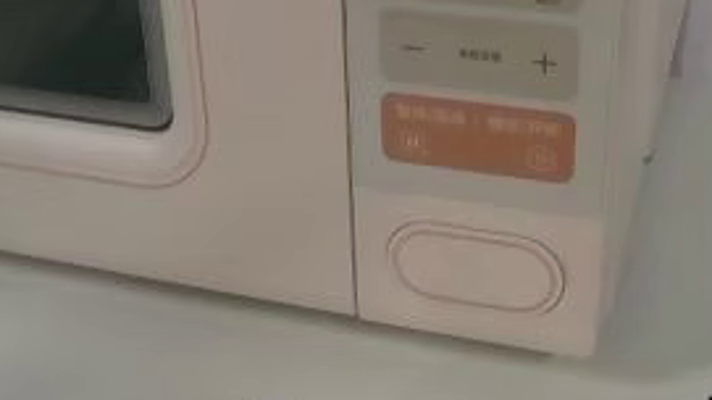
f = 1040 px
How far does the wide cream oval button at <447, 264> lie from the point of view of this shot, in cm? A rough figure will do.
approx. 33 cm
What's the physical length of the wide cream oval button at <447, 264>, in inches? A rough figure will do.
approx. 2 in
